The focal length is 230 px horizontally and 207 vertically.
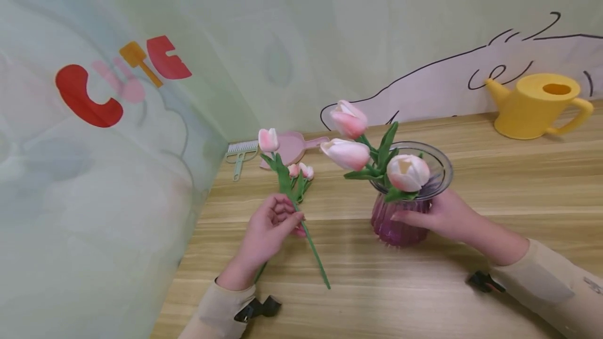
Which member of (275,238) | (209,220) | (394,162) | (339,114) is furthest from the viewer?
(209,220)

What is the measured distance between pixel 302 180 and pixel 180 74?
395 mm

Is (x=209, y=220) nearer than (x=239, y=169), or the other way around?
(x=209, y=220)

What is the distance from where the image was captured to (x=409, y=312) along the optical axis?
373mm

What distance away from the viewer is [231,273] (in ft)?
1.143

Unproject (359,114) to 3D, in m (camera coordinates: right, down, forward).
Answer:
(0.051, -0.064, 0.243)

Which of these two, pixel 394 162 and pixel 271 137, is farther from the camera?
pixel 271 137

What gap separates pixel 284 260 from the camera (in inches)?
18.23

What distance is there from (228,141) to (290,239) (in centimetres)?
40.7

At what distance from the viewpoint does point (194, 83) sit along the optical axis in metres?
0.559

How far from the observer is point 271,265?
0.463 meters

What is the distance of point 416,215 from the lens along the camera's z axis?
322 millimetres

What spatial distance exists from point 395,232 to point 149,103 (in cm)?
54.0

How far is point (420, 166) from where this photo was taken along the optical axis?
17.4cm

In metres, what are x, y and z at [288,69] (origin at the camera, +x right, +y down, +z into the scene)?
(-0.051, -0.256, 0.533)

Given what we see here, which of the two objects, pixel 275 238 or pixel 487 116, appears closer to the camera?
pixel 275 238

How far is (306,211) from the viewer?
522 mm

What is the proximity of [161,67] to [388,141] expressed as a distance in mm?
536

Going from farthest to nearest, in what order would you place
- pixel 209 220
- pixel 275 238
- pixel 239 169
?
pixel 239 169 → pixel 209 220 → pixel 275 238

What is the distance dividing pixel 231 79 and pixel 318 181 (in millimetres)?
355

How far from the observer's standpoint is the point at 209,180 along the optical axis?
624 mm

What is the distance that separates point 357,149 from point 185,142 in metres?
0.472

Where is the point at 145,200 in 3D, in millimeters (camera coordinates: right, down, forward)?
(-306, 63, 426)
